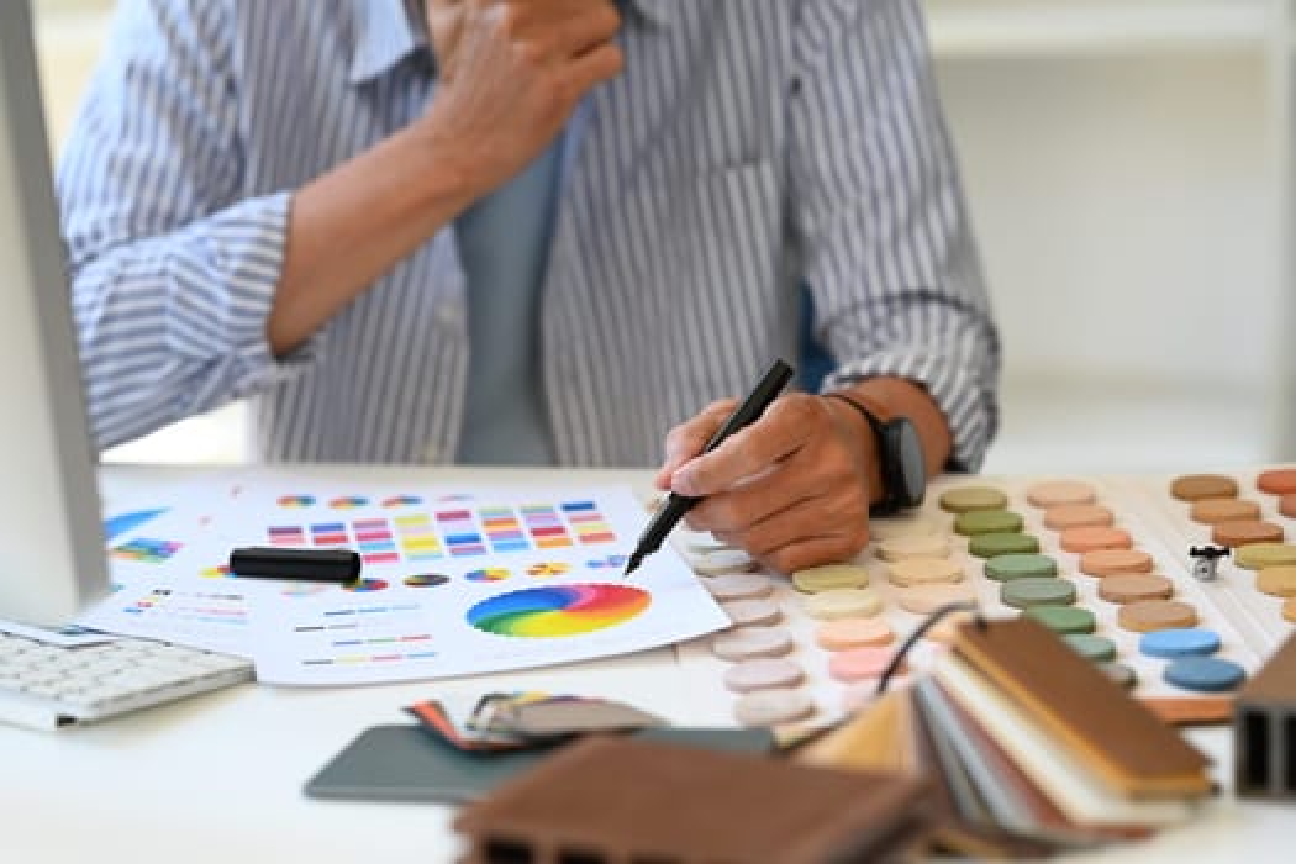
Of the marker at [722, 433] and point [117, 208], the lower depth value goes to the marker at [722, 433].
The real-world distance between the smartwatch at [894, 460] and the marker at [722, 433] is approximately ten centimetres.
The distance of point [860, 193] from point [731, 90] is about eleven centimetres.
